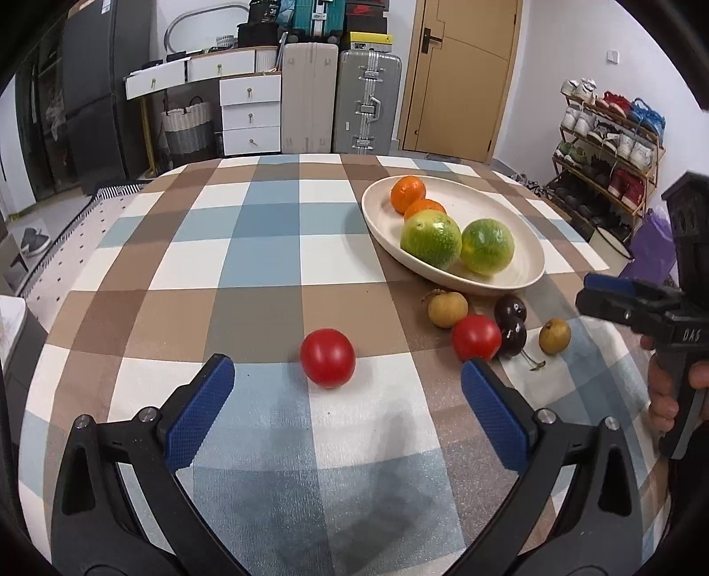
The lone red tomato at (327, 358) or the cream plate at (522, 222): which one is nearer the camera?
The closer one is the lone red tomato.
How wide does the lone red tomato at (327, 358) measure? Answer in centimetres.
Looks like 2.9 cm.
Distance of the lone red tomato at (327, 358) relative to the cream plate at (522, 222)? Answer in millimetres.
Around 273 mm, point to point.
